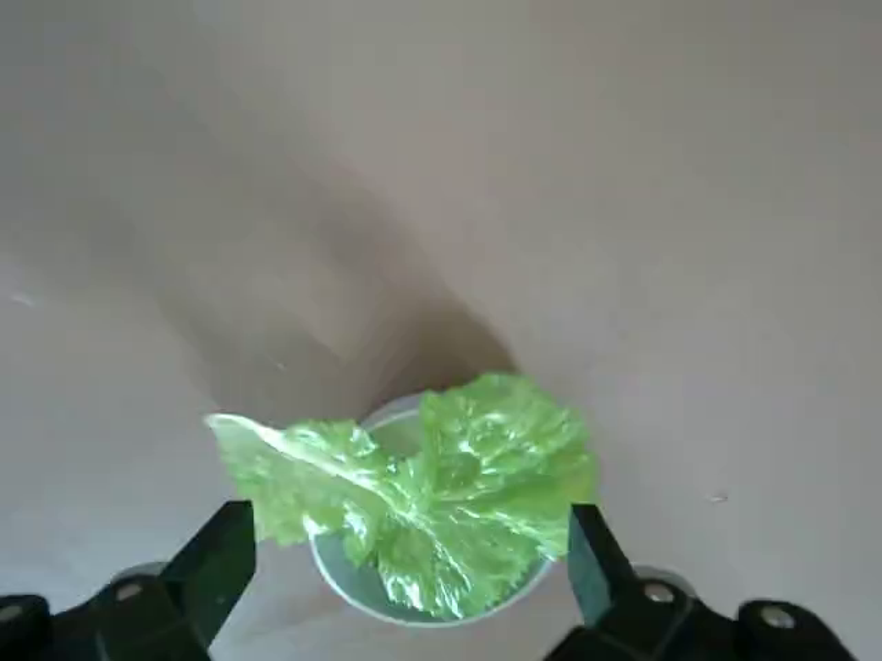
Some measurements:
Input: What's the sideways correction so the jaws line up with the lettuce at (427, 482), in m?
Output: 0.001 m to the right.
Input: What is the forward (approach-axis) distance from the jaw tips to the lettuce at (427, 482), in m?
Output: Approximately 0.057 m.
